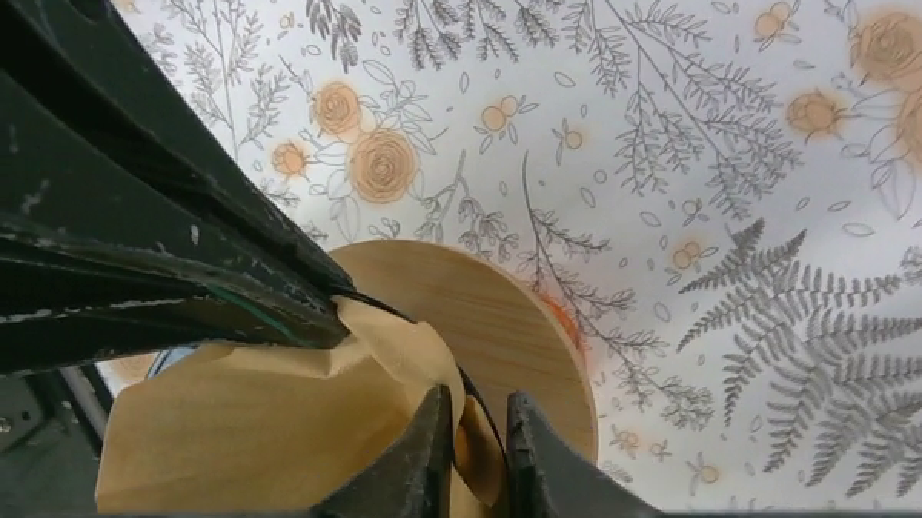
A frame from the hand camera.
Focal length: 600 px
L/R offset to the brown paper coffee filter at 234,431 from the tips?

left by 0.057 m

